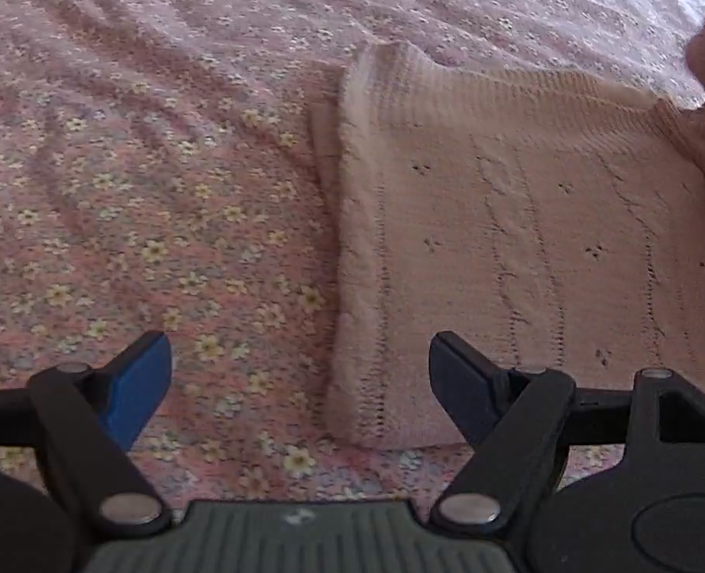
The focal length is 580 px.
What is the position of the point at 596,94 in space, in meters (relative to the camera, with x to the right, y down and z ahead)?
(0.165, -0.121, 0.347)

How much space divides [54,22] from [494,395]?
40.1 cm

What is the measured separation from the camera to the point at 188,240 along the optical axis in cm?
25.2

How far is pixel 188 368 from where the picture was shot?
0.216 m

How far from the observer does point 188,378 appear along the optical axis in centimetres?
21.4

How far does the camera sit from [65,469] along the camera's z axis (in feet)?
0.226

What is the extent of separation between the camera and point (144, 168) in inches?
10.80

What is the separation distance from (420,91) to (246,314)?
0.167 m

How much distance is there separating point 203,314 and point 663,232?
229 mm

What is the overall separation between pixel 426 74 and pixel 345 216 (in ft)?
0.419

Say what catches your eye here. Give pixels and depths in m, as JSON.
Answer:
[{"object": "pink sweater", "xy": [526, 228], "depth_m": 0.264}]

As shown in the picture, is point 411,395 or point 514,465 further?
point 411,395

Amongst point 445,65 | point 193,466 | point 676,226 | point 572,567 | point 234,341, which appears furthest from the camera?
point 445,65

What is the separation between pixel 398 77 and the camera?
1.040 feet

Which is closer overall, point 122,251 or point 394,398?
point 394,398

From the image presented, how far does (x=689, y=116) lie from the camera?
0.329 metres

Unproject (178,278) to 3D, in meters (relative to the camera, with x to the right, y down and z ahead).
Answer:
(-0.073, -0.003, 0.237)

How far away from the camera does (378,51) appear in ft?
1.080
